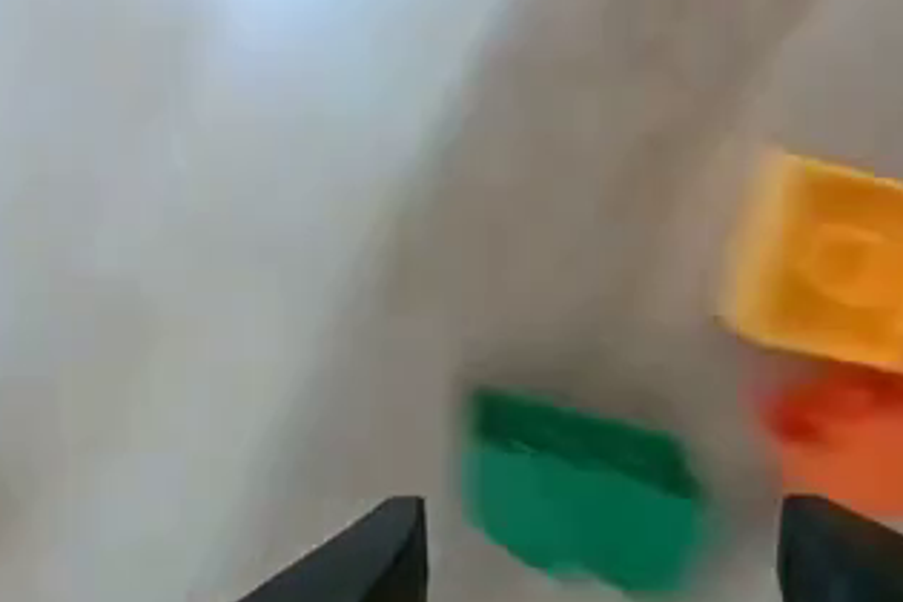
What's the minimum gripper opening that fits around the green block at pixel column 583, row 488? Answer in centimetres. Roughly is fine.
3

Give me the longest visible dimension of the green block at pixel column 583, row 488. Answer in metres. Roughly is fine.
0.05

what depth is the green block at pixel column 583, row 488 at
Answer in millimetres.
173

